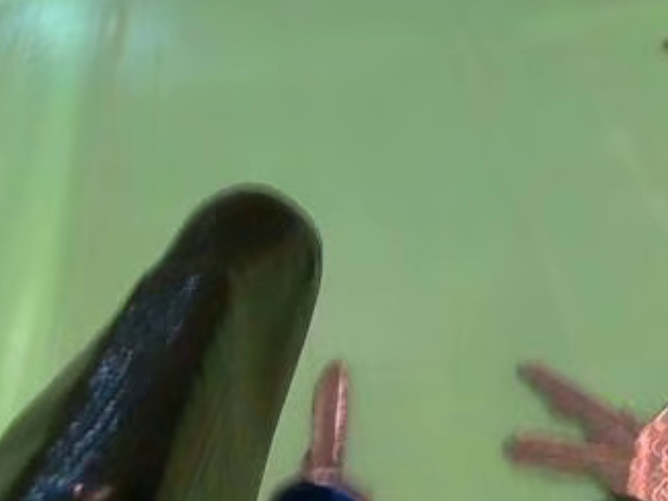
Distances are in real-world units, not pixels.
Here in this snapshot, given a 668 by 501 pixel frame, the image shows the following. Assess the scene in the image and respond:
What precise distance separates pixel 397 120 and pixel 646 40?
0.11m

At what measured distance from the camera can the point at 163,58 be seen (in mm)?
327

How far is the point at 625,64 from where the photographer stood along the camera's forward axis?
0.30 m

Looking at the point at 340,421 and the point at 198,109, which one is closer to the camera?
the point at 340,421

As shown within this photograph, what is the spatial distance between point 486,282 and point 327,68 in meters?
0.12

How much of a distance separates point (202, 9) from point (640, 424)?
0.24m

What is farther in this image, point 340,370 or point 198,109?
point 198,109

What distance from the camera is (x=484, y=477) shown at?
199mm

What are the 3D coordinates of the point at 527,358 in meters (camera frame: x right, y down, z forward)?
(0.051, 0.029, 0.219)

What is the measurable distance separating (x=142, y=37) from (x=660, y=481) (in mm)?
252

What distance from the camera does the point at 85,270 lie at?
25.8cm

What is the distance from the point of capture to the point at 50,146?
297 millimetres

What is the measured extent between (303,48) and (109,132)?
7.9 centimetres

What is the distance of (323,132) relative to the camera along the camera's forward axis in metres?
0.29

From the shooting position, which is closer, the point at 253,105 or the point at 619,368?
the point at 619,368

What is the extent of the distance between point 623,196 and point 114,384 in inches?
8.59

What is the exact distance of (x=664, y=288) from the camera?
0.754 feet

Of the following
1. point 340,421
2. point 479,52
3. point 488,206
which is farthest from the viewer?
point 479,52

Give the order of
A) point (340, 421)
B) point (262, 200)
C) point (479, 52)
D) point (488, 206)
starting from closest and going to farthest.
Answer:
1. point (262, 200)
2. point (340, 421)
3. point (488, 206)
4. point (479, 52)

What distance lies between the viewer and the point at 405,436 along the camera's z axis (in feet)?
0.68

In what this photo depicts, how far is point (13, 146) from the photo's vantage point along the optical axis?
0.30m

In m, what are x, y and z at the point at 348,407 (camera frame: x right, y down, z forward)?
(0.004, 0.039, 0.215)

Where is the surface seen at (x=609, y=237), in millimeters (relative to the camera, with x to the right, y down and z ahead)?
(82, -3, 244)
